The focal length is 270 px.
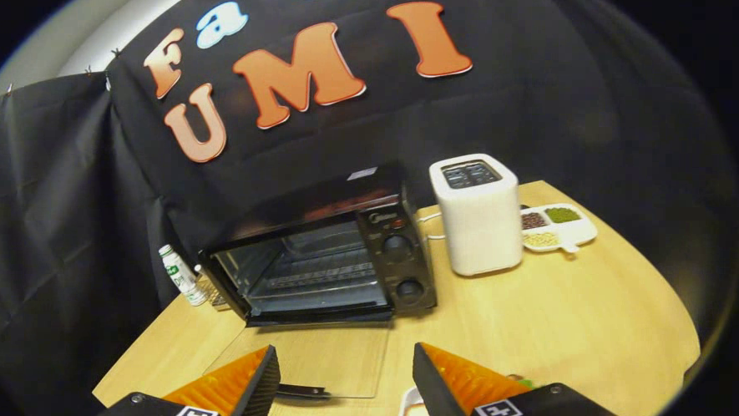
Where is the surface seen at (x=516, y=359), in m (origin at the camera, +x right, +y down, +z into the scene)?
(0.169, 0.181, 0.224)

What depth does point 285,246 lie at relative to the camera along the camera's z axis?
53.7cm

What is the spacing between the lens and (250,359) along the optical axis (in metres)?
0.108

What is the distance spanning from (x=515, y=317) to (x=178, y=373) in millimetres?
562

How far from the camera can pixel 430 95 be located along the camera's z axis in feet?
2.105

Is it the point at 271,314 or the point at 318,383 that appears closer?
the point at 318,383

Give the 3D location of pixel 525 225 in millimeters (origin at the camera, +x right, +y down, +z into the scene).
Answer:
(279, 26, 431)

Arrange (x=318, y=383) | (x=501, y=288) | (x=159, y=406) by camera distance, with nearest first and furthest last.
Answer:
(x=159, y=406)
(x=318, y=383)
(x=501, y=288)

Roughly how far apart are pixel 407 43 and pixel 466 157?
40.2 centimetres

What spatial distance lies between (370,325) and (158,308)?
0.928m

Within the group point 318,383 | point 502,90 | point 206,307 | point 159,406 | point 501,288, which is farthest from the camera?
point 502,90

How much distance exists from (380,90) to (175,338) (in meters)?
0.842

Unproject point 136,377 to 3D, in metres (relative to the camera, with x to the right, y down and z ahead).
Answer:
(-0.496, 0.403, 0.305)

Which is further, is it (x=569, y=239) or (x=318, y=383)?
(x=569, y=239)

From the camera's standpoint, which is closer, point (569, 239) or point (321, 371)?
point (321, 371)

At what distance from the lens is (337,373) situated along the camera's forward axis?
0.278 m

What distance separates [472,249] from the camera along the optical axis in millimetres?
368

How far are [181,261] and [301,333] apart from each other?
37.3 centimetres

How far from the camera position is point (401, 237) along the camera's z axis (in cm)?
30.0

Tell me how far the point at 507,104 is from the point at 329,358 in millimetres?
756

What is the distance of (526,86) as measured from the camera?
0.579m

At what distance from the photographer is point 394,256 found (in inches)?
12.10

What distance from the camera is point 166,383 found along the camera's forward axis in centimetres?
28.8
